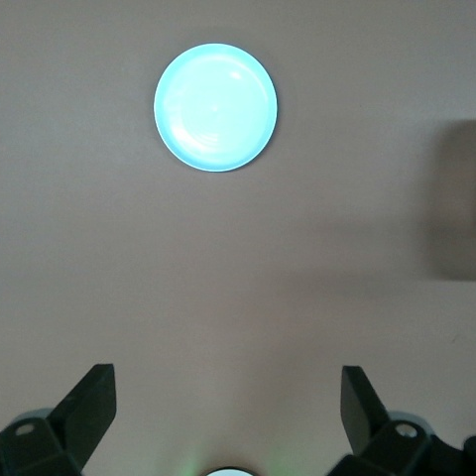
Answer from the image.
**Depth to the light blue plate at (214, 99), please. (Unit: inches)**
Approximately 23.0 inches.

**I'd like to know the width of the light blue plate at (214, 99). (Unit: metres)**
Approximately 0.186 metres.

